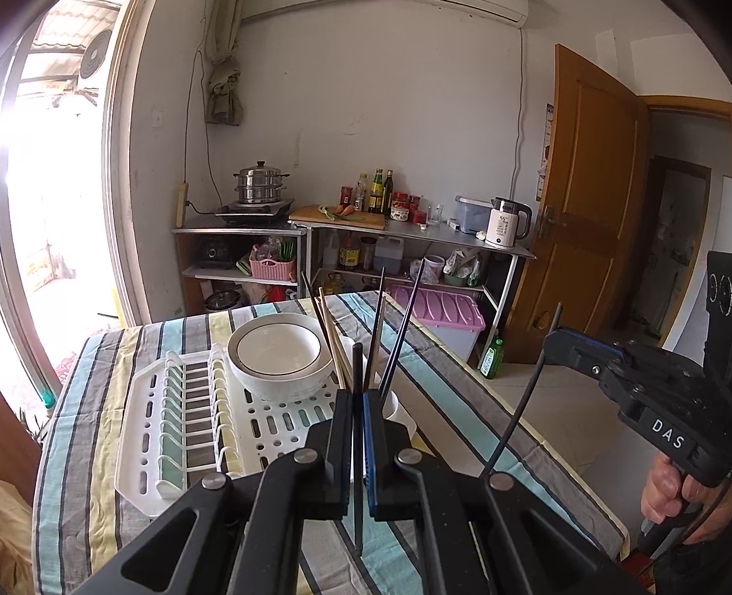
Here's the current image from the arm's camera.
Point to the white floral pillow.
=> not visible
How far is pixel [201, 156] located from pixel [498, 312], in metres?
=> 1.86
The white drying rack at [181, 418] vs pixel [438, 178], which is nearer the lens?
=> white drying rack at [181, 418]
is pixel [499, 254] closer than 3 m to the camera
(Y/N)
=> Y
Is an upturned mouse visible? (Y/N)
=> N
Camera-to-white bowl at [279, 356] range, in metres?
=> 0.41
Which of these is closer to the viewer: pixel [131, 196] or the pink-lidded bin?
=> pixel [131, 196]
